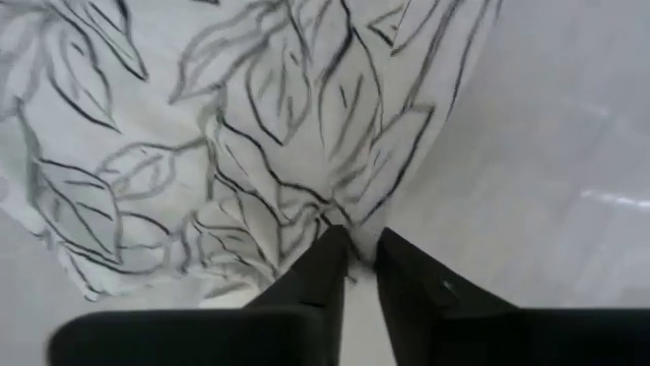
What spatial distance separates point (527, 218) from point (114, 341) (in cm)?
16.6

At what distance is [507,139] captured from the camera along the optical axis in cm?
14.3

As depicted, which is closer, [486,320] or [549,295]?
[486,320]

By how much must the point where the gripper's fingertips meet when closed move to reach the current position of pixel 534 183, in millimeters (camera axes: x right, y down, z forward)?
(84, -20, 39)

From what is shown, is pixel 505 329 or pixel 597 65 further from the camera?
pixel 597 65

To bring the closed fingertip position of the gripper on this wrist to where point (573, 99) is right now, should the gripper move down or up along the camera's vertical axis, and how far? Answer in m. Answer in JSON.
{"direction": "up", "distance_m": 0.056}

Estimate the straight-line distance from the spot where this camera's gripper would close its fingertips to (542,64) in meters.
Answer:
0.108

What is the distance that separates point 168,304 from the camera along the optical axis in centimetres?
14.8

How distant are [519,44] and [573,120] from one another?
41 mm

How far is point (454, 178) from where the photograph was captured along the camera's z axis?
14.8 cm

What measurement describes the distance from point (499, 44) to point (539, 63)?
0.019m

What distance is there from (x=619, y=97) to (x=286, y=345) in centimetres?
17.1

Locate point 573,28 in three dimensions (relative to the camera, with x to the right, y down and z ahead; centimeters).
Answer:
(9.8, -6.3, 13.0)

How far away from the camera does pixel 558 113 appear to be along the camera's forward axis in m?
0.140

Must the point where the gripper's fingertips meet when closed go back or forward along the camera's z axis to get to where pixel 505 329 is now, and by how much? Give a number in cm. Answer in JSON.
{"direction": "back", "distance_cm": 7.2}

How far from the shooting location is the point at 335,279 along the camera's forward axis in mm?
72

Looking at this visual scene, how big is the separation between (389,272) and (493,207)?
0.305 feet

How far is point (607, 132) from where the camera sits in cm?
14.1

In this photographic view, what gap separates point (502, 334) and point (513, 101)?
12.8cm

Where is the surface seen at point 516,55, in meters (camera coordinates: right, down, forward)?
(0.077, -0.054, 0.134)

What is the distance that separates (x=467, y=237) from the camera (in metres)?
0.155

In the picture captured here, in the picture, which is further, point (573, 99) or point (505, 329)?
point (573, 99)

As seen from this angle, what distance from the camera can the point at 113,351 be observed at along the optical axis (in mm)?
37

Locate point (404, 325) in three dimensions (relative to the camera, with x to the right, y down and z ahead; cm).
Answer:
(1.7, 3.1, 7.3)

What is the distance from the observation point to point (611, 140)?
0.464ft
